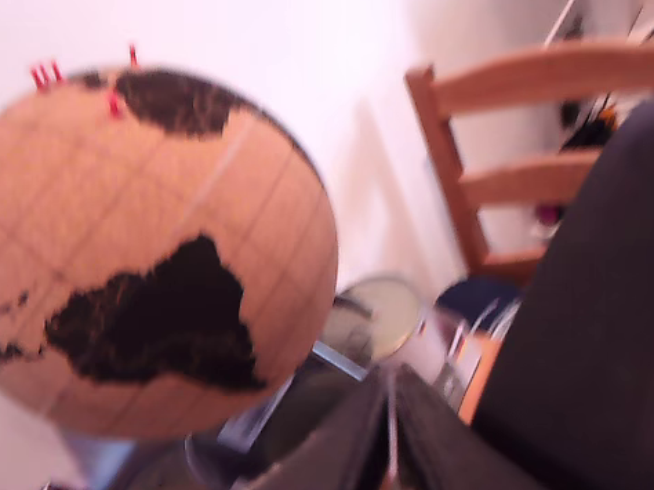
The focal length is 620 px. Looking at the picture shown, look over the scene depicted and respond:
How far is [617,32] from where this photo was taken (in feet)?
4.339

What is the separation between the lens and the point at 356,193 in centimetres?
77.7

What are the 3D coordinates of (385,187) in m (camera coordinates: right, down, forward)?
(0.077, -0.076, 0.817)

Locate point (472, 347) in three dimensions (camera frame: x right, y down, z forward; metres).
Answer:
(0.139, 0.097, 0.588)

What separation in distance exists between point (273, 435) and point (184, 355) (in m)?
0.200

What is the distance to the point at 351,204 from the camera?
0.773m

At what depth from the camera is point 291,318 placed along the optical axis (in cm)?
36.0

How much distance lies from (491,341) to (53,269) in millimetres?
431

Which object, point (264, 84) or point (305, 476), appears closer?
point (305, 476)

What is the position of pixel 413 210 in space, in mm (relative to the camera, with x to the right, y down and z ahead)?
(121, -48, 869)

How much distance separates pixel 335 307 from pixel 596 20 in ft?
3.343

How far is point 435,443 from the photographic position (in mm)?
95

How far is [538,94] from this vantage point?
0.663 metres

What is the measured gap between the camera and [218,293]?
0.323 meters

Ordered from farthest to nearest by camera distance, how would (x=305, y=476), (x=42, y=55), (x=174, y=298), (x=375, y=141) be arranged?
(x=375, y=141), (x=42, y=55), (x=174, y=298), (x=305, y=476)

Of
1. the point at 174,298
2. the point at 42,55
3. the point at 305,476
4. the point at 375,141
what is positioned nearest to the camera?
the point at 305,476

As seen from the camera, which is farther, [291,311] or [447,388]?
[447,388]

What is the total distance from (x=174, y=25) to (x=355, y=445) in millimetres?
548

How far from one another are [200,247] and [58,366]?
89 mm

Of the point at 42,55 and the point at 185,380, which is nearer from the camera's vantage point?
the point at 185,380

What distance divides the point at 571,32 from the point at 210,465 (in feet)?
3.445

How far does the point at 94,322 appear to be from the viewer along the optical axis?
0.306m

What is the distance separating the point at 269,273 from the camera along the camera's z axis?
1.106 feet
